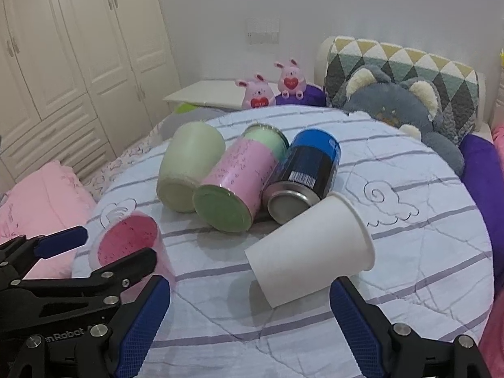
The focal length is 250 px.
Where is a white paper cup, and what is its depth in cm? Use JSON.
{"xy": [326, 243], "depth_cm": 16.9}
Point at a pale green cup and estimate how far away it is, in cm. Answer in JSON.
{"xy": [197, 146], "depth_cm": 29.2}
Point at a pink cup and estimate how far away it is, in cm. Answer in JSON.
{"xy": [136, 232], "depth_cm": 22.0}
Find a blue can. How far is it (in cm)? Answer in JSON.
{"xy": [301, 181], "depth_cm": 22.2}
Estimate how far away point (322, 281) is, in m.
0.17
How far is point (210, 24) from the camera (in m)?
1.31
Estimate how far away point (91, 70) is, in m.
1.28
